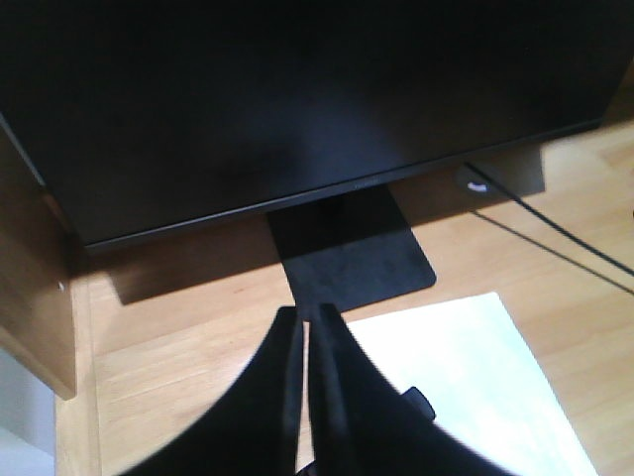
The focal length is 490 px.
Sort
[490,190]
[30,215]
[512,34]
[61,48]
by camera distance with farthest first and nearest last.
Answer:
[490,190]
[30,215]
[512,34]
[61,48]

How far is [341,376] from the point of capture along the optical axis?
8.4 centimetres

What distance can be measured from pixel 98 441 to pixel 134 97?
34.9cm

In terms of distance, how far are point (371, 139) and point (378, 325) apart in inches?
8.86

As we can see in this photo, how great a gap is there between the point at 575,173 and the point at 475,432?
0.410 m

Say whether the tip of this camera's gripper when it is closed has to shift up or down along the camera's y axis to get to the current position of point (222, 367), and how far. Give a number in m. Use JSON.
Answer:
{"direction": "down", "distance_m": 0.132}

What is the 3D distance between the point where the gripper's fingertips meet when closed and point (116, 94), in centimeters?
27.3

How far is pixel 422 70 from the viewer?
400mm

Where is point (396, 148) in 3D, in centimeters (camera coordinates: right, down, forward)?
(8.6, -6.5, 45.7)

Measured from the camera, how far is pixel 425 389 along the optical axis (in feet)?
1.656

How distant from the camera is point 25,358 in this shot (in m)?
0.440

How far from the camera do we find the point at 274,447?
64 millimetres

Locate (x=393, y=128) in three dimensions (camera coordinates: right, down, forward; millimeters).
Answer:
(80, -80, 437)

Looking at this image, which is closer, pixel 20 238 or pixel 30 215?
pixel 20 238

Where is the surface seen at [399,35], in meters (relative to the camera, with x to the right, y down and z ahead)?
(0.072, -0.137, 0.368)

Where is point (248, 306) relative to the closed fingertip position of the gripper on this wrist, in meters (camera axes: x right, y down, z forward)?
(-0.067, 0.075, 0.459)

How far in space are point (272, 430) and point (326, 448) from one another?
0.65 inches

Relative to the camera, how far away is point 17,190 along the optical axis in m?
0.508

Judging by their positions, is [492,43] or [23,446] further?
[23,446]

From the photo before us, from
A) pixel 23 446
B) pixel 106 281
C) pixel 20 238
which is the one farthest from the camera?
pixel 106 281

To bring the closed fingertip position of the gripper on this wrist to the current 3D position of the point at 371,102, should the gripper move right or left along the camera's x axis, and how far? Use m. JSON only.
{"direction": "right", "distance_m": 0.056}

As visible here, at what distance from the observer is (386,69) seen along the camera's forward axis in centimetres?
38.8

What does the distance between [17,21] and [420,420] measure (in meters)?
0.309

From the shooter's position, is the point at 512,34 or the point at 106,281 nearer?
the point at 512,34

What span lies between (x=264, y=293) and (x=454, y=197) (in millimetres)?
292

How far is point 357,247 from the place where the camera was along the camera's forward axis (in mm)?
617

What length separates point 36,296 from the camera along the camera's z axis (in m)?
0.485
